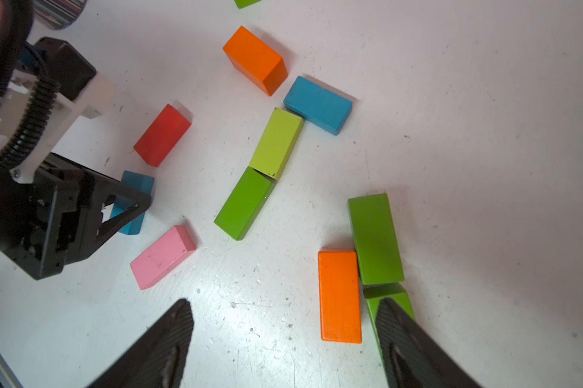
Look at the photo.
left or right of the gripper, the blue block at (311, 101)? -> right
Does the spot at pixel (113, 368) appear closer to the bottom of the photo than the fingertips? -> yes
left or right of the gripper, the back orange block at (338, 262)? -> right
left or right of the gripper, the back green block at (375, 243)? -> right
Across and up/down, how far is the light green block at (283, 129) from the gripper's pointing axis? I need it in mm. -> left 6, then up 23
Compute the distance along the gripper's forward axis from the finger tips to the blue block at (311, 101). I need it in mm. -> 169
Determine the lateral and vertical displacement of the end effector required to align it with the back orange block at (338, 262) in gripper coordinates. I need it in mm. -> right 37, then down 49
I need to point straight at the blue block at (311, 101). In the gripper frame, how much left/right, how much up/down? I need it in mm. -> right 21, then up 46
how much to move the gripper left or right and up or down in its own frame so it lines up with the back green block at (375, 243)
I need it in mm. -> right 65, then down 34
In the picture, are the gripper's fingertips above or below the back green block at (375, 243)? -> below
